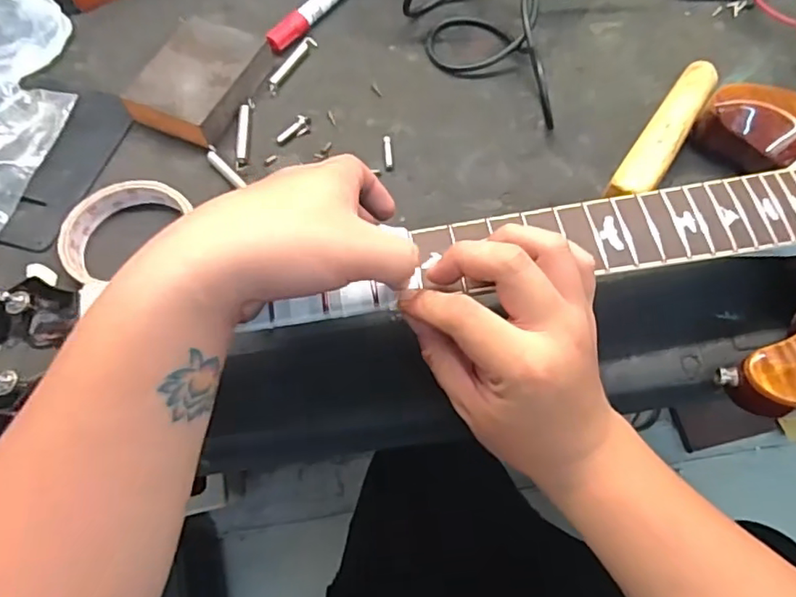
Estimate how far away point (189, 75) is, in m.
0.448
